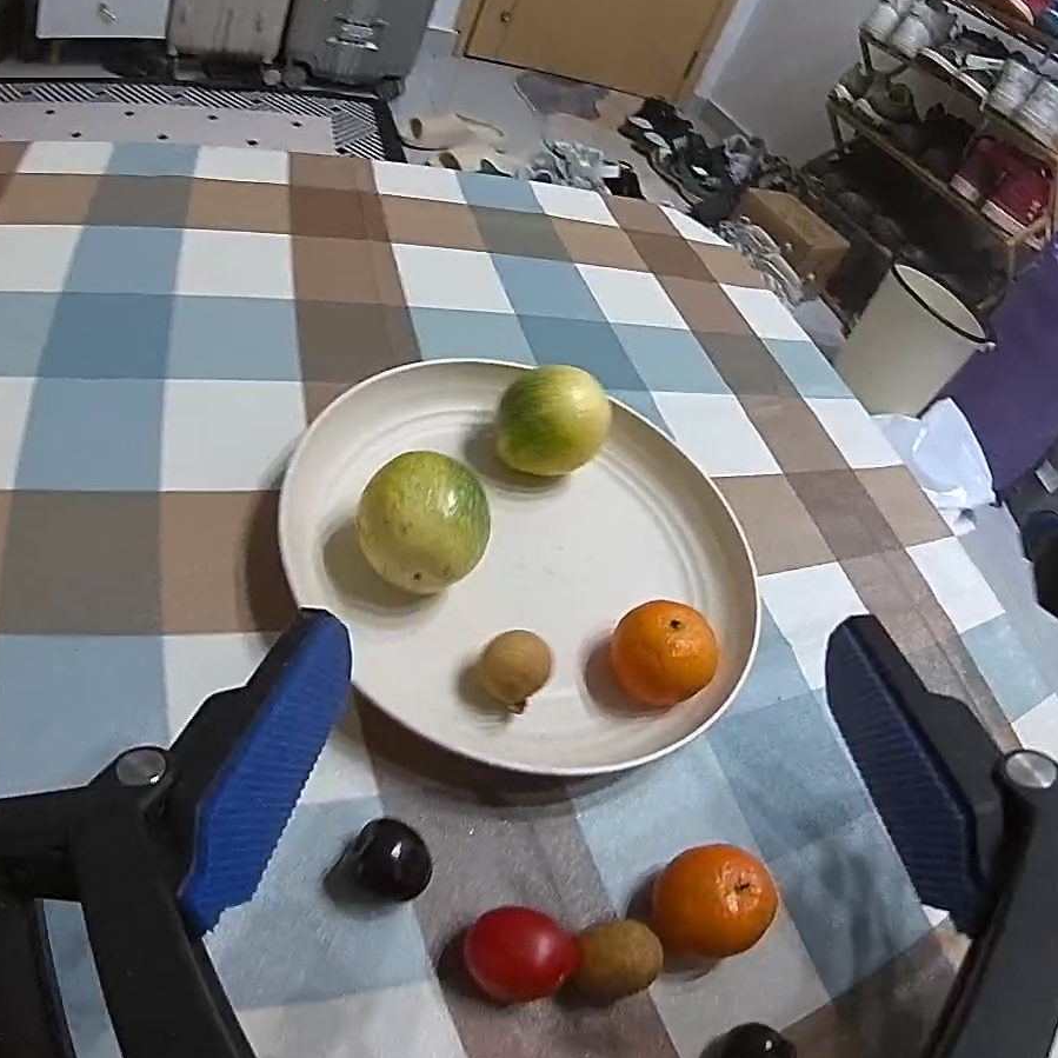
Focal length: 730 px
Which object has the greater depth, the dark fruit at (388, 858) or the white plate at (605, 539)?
the white plate

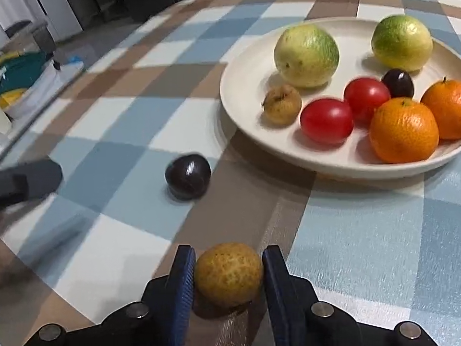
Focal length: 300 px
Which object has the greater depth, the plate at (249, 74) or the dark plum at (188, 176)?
the plate

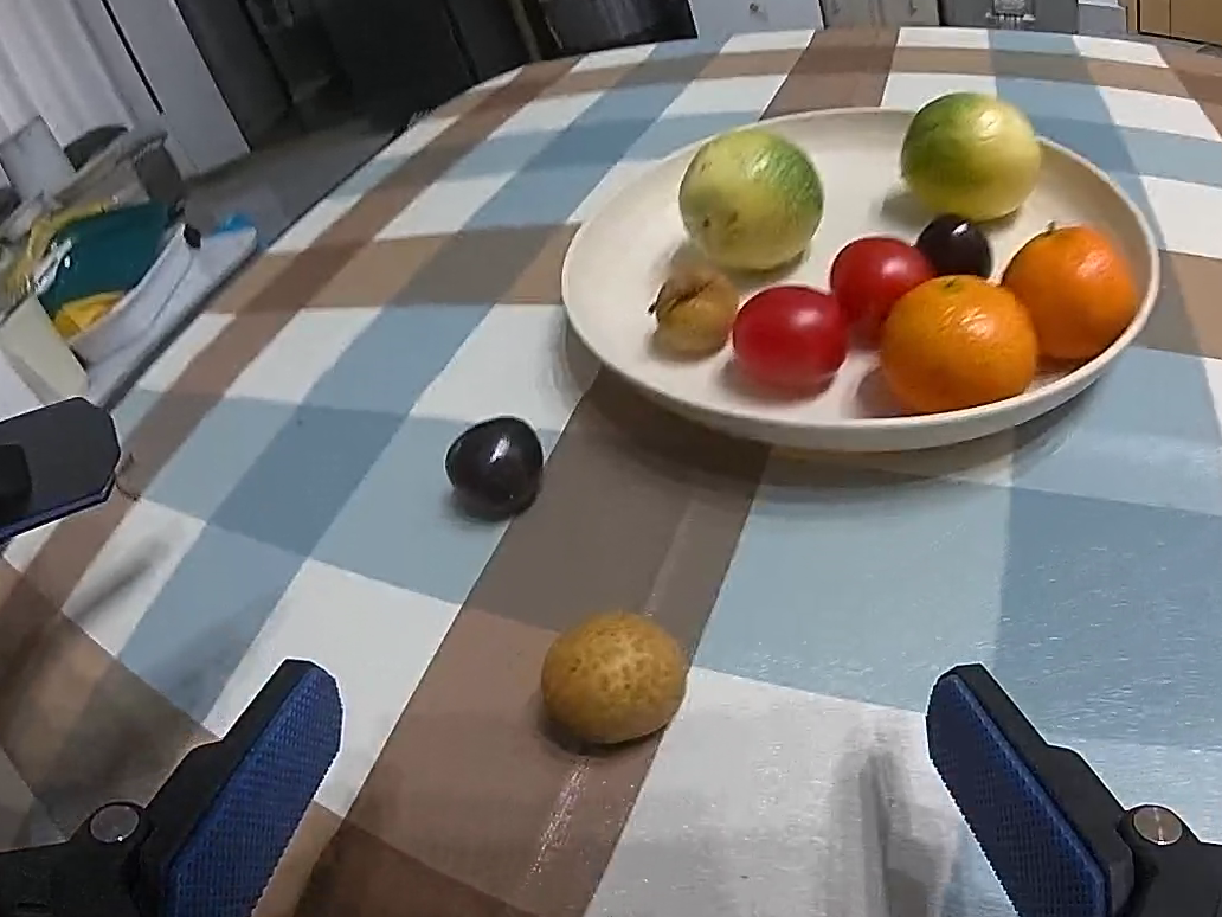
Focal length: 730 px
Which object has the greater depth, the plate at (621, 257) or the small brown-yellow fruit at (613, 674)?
the plate

